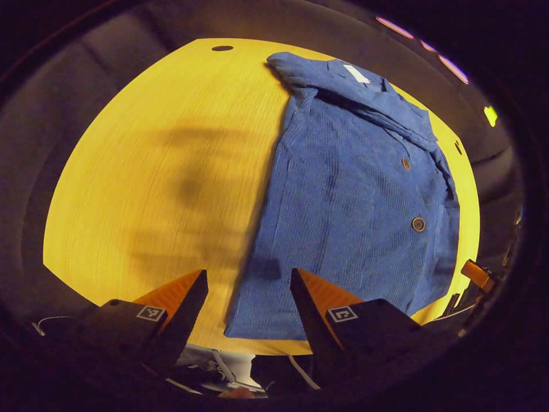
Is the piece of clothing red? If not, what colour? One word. Blue
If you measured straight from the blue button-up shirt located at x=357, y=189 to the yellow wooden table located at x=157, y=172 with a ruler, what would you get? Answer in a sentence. The distance is about 22.4 centimeters.
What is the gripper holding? The gripper does not appear to be holding anything; its jaws are open.
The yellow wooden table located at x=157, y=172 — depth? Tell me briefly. 16.7 centimeters from the camera.
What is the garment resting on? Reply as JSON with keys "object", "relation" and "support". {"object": "garment", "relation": "on", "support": "table"}
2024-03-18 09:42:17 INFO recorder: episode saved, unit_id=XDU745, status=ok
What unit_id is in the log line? The unit_id in the log line is XDU745.
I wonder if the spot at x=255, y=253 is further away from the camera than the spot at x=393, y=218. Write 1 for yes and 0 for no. 0
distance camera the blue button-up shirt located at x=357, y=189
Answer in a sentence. It's roughly 19.3 centimeters from the lens.
